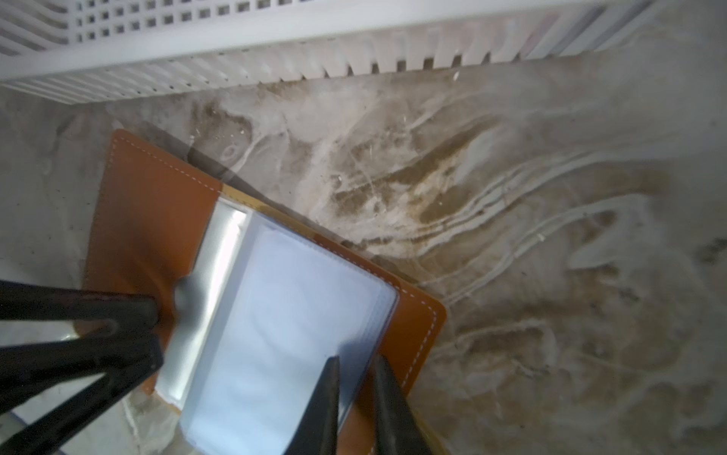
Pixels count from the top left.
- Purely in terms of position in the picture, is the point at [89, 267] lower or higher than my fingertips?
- Higher.
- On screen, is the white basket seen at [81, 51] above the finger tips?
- Yes.
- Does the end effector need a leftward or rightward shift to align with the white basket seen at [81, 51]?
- Left.
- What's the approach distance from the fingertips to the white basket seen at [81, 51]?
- 3.0 cm.
